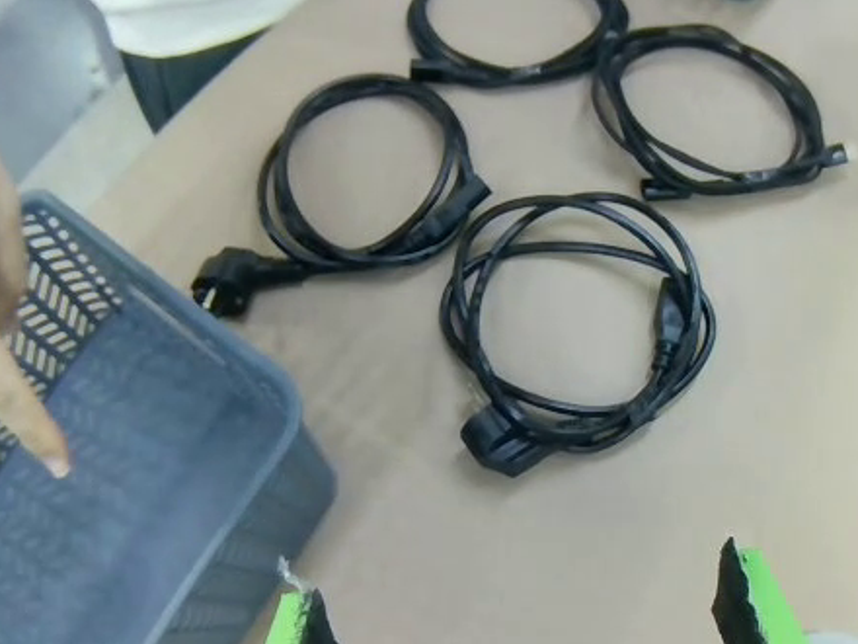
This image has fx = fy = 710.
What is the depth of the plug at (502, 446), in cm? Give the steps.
Real size ≈ 4.2 cm
Edge pixels: (469, 421), (531, 468)
Size in the image = √((531 − 469)² + (468 − 421)²) = 78 px
Depth = focal length × real size / size in the image = 710 × 4.2 / 78 = 38.2 cm
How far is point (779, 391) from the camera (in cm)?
41.7
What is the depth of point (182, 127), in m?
0.455
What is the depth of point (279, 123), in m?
0.458
